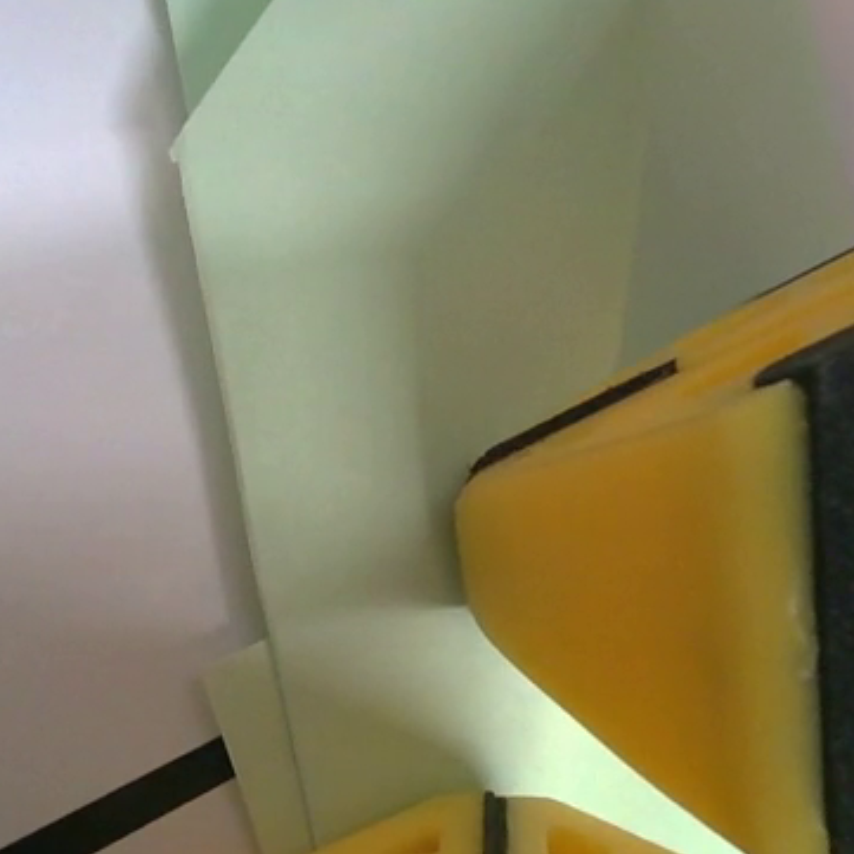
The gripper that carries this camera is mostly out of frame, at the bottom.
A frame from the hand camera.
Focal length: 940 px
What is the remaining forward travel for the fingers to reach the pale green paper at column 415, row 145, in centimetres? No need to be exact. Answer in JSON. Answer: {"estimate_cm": 4}
